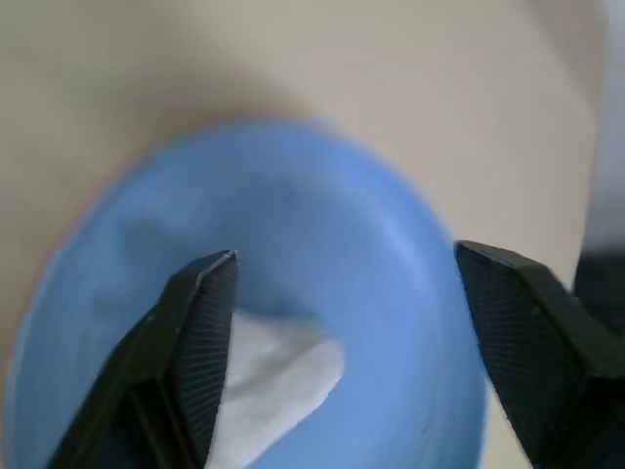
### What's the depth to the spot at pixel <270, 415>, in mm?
Around 138 mm

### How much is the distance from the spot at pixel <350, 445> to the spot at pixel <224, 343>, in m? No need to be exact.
Around 0.11 m

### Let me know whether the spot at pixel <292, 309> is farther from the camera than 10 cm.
Yes

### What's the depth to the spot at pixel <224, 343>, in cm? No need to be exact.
Around 9 cm

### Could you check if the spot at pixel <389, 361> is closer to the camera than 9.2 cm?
No

